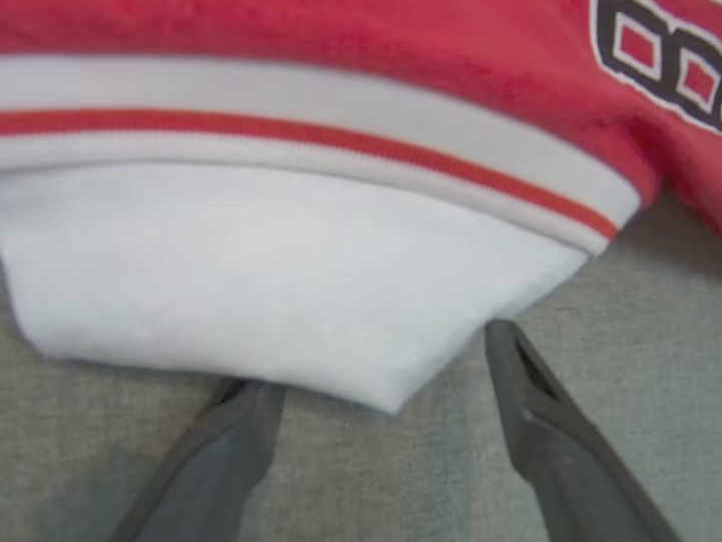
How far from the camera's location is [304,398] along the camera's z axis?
0.331 feet

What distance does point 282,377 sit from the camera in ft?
0.29

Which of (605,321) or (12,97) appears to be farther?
(605,321)

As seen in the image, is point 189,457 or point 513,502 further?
point 513,502

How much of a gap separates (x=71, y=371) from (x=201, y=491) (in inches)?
1.49

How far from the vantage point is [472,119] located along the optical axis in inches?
3.62

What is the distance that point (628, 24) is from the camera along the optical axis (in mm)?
120

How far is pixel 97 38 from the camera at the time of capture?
0.08m

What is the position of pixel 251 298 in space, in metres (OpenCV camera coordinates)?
(-0.019, 0.005, 0.087)

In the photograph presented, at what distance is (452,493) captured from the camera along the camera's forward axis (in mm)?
106

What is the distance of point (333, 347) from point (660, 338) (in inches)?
4.09

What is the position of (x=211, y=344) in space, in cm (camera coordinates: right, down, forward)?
(-2.5, 1.2, 8.5)

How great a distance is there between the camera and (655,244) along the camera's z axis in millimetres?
147

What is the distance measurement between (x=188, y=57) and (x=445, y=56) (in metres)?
0.04

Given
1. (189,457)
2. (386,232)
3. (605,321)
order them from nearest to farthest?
(189,457) → (386,232) → (605,321)

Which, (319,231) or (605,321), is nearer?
(319,231)

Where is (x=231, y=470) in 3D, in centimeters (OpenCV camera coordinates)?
(-1.9, 2.9, 7.3)

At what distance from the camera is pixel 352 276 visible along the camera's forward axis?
3.64 inches

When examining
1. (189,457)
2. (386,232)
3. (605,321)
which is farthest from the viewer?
(605,321)

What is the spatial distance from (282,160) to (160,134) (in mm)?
19

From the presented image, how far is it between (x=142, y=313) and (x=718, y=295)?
16.7 centimetres

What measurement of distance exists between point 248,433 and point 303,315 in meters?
0.02

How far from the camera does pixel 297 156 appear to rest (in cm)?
8.6
